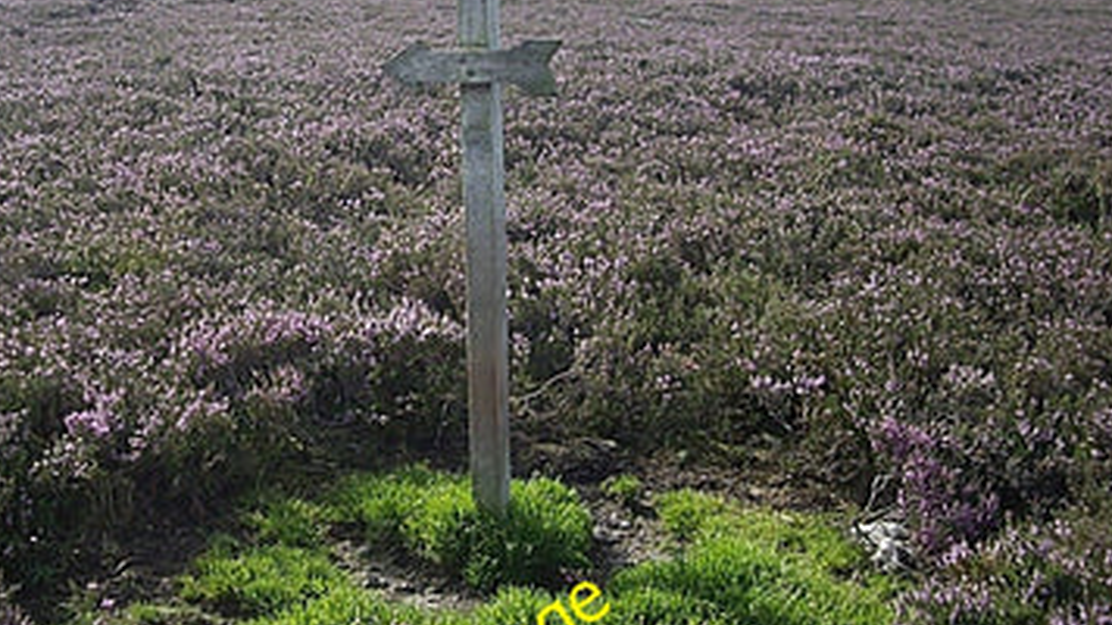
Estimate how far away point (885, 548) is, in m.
5.270
